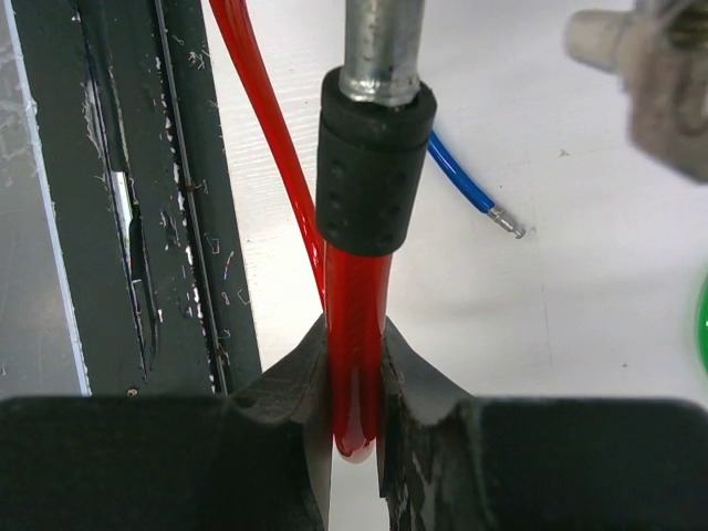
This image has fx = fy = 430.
### What's the camera depth reading for pixel column 281, row 280? A rough figure will do. Answer in a sentence.
The range from the camera to pixel column 281, row 280 is 36 centimeters.

### Pixel column 509, row 387 closer than 80 centimeters to the lens?
yes

### Am I right that pixel column 676, row 333 is closer to the camera than pixel column 92, row 297, or not?
yes

### From the camera's point of view, which is nearer: pixel column 160, row 60 or pixel column 664, row 17? Answer in a sentence.
Out of pixel column 160, row 60 and pixel column 664, row 17, closest to the camera is pixel column 664, row 17.

### I need to know if pixel column 159, row 146 is closer than 19 centimeters to the camera.
no

### How long would a straight line from pixel column 281, row 280 to pixel column 160, row 60 be? A rough figure will do. Answer in a sentence.
The estimated distance from pixel column 160, row 60 to pixel column 281, row 280 is 21 centimeters.

